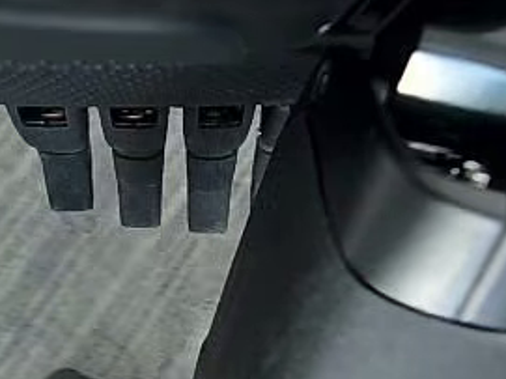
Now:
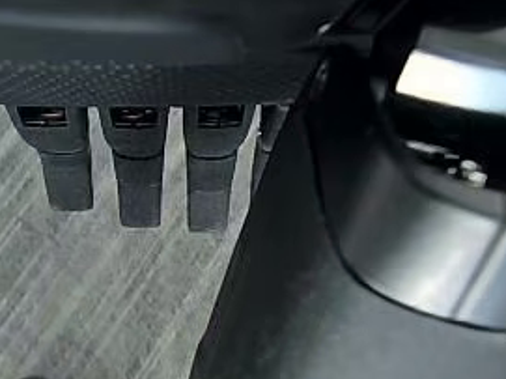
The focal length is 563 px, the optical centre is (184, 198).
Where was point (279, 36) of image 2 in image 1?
on the gripper
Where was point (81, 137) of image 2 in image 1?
on the gripper
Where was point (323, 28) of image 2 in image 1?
on the gripper
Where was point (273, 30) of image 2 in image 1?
on the gripper
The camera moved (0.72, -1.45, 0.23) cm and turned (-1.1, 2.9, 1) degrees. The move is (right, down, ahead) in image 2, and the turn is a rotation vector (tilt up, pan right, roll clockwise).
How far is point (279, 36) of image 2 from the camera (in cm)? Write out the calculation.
Same point in image 1: it moves with the camera, so can't triangulate
Estimated depth ≈ 6.2 cm
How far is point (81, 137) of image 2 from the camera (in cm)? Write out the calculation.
Same point in image 1: it moves with the camera, so can't triangulate
Estimated depth ≈ 15.4 cm
